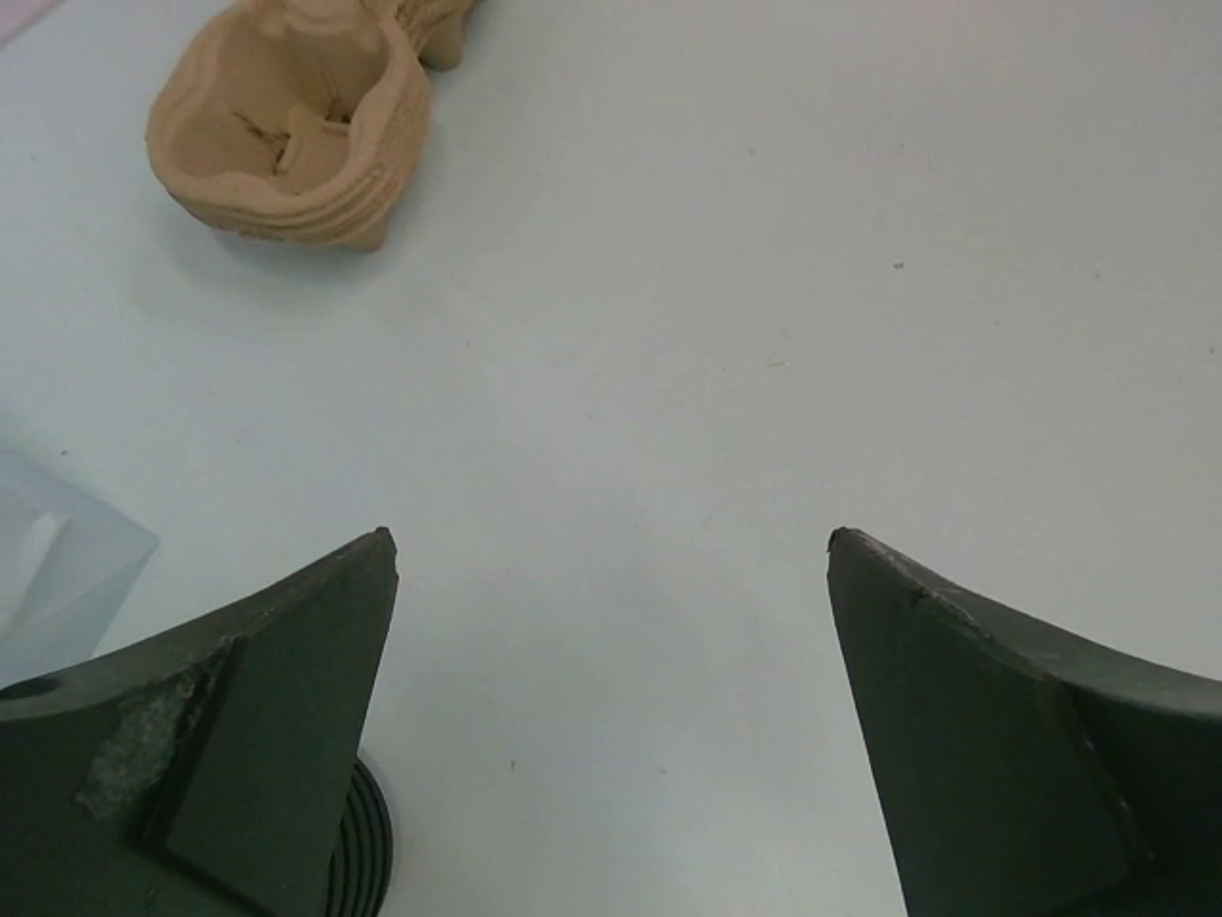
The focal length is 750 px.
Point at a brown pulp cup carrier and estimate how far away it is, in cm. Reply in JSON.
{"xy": [287, 132], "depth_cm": 34.4}
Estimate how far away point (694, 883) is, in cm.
25.9
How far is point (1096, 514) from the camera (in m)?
0.28
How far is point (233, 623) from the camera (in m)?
0.10
